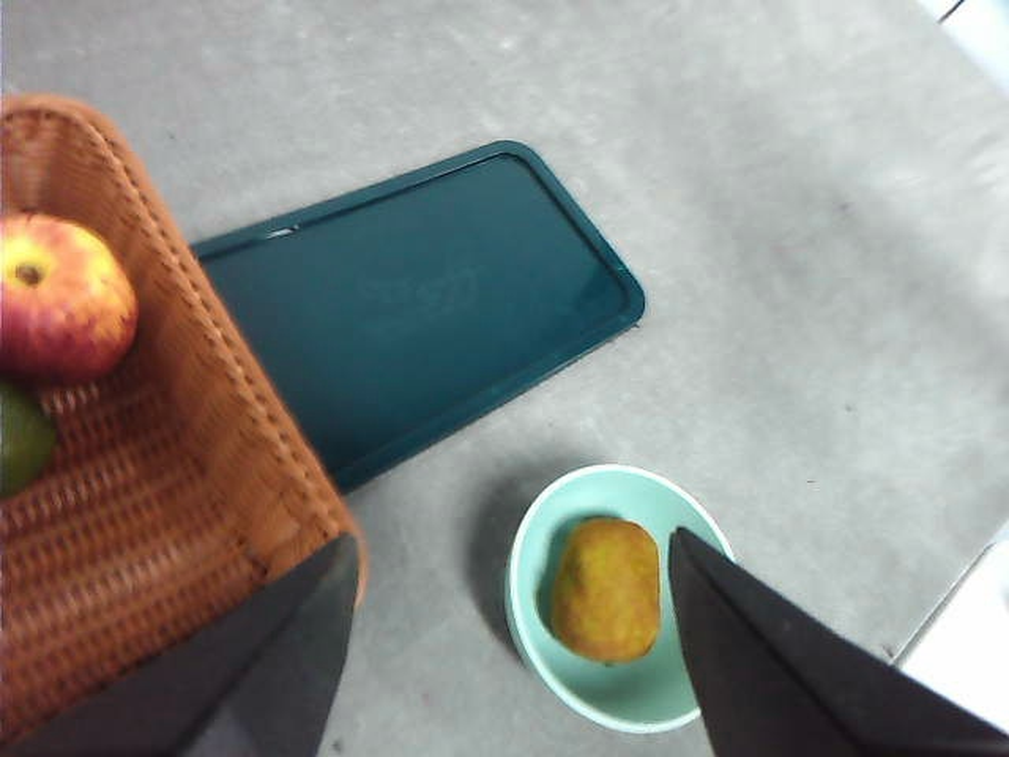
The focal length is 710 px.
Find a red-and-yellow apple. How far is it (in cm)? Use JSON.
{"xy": [68, 300], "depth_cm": 29.2}
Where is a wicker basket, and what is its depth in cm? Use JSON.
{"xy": [183, 492], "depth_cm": 33.4}
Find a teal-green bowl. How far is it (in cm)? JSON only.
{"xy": [642, 694], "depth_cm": 34.6}
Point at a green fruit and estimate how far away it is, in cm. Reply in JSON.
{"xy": [26, 429], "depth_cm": 28.5}
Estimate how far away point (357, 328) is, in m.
0.41
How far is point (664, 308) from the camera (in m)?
0.49
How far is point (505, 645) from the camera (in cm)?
36.2
